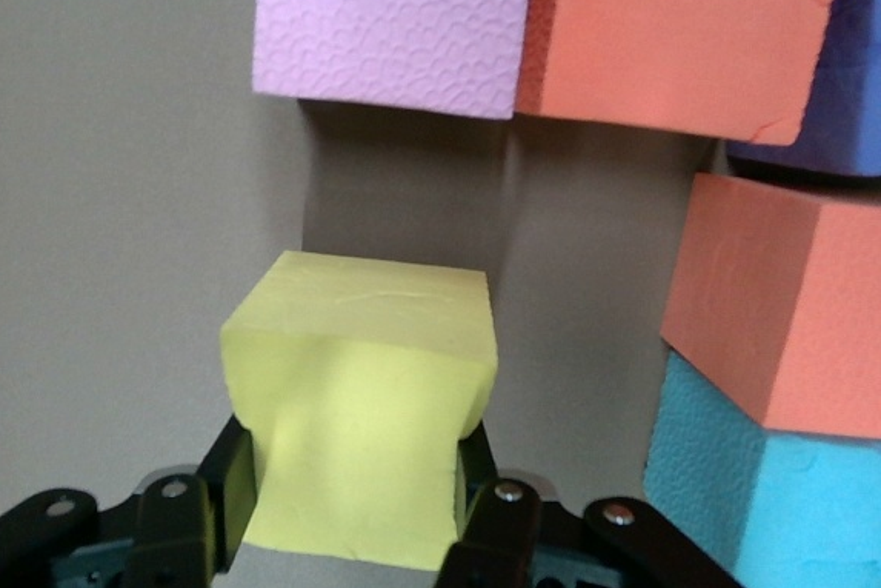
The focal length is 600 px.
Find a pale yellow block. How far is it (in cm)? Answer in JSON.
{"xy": [360, 360], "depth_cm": 13.1}
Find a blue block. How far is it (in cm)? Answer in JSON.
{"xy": [783, 507], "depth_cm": 16.1}
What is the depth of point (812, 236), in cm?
14.2
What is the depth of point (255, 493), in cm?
15.0
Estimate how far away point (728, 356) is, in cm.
17.1
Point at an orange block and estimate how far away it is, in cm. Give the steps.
Position in the image: (774, 311)
Edges: (767, 427), (789, 189)
Span in pixels = √((789 - 767)² + (427 - 189)²) = 239 px
True span ≈ 6.2 cm
Depth = focal length · true span / span in pixels = 600 · 6.2 / 239 = 15.6 cm
